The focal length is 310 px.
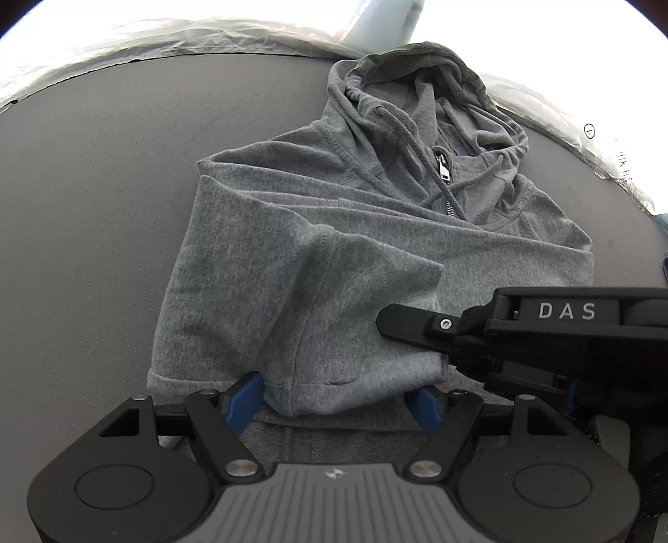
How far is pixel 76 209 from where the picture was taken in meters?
0.188

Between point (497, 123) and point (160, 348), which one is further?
point (497, 123)

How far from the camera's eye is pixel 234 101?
9.98 inches

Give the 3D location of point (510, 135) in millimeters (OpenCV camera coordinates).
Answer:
(223, -214, 305)

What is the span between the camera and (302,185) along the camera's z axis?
0.200 meters

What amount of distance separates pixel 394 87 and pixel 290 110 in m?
0.140

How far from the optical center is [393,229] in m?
0.192

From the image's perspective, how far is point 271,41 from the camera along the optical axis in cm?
29.0

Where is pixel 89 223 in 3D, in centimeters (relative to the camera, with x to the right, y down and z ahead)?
(-19.4, -6.5, 18.6)

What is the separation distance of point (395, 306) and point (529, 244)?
0.156 metres

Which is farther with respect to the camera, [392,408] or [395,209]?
[395,209]

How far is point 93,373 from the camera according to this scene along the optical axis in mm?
154

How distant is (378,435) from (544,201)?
27.2 cm

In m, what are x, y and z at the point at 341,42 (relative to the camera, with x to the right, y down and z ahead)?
(0.010, -0.342, 0.300)

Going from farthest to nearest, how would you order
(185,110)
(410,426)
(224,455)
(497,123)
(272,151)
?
(497,123), (185,110), (272,151), (410,426), (224,455)

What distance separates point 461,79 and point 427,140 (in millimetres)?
141

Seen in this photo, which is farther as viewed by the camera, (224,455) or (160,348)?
(160,348)

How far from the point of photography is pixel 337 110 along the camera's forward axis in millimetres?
246

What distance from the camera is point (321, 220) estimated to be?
17.8 centimetres

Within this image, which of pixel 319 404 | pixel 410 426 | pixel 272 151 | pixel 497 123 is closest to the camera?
pixel 319 404

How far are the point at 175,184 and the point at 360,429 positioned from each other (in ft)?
0.717

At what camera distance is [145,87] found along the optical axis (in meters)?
0.249
